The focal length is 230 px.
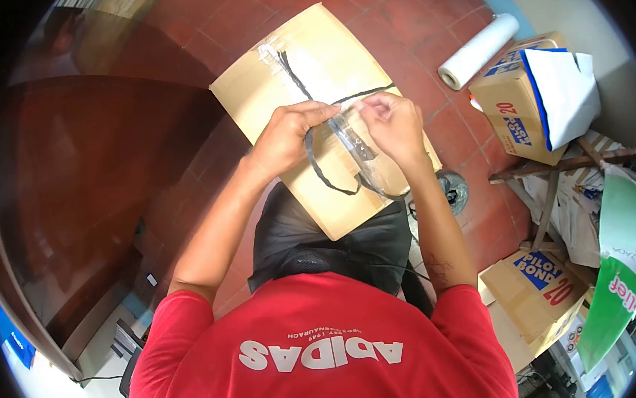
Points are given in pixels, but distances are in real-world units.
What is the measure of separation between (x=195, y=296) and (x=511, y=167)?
0.954 metres

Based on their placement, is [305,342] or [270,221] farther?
[270,221]

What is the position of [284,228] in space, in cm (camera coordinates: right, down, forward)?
(-8.0, 6.9, 53.3)

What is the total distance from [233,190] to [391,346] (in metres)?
0.279

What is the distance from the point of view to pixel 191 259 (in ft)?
0.913

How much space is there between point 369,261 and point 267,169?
311mm

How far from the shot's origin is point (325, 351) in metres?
0.201

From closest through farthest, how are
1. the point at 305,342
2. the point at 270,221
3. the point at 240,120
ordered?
the point at 305,342 → the point at 240,120 → the point at 270,221

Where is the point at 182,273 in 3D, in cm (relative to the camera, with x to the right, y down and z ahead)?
(-19.7, 10.3, 27.1)

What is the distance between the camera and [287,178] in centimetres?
46.6

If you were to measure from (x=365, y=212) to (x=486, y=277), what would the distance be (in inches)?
30.05

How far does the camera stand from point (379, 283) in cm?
46.3

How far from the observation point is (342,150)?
43.2cm

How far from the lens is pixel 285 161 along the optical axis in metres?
0.291

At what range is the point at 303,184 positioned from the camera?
0.459m

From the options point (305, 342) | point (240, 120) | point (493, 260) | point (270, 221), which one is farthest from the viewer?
point (493, 260)

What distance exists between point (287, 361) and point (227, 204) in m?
0.210

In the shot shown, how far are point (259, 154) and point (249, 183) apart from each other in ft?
0.129

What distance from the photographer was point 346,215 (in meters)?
0.467

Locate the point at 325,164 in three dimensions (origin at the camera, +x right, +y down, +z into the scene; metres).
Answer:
(0.015, -0.067, 0.438)

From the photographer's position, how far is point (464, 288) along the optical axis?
26.1 cm

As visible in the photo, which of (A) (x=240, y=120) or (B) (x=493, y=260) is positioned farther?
(B) (x=493, y=260)
